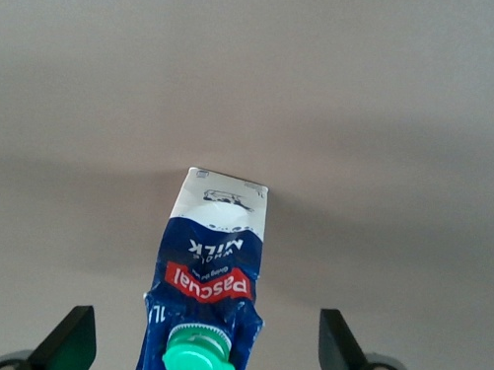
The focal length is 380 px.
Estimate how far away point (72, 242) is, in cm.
38.9
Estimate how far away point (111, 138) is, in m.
0.348
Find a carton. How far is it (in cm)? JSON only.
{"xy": [210, 266], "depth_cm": 22.1}
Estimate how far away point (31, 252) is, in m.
0.396
